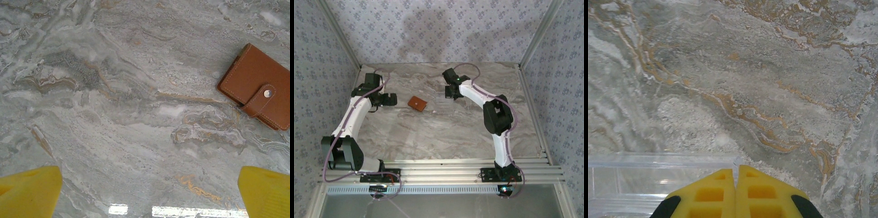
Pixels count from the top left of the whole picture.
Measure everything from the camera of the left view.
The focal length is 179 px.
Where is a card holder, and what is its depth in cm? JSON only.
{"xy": [257, 86], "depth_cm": 23.1}
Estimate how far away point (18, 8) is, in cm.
25.4
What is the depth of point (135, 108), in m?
0.250
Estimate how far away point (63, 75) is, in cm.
25.2
